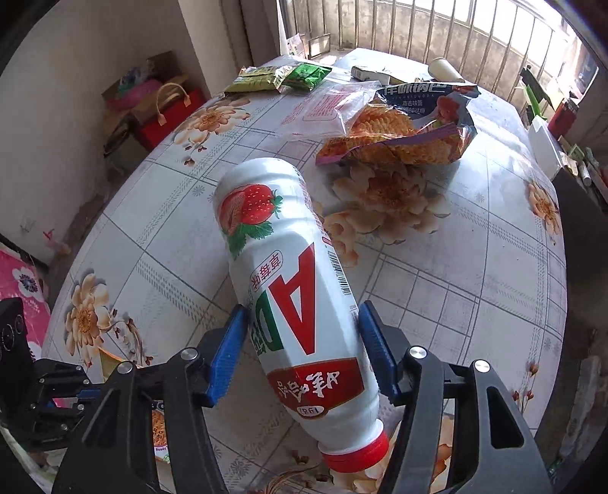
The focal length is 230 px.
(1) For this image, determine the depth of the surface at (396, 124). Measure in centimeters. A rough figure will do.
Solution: 19 centimeters
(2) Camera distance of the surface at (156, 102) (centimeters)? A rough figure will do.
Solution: 68 centimeters
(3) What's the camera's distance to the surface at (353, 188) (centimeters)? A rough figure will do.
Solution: 21 centimeters
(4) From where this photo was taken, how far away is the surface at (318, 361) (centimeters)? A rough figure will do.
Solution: 9 centimeters
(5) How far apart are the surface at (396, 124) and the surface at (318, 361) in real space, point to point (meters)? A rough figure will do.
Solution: 0.21 meters
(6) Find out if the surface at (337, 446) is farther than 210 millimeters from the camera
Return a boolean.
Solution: false
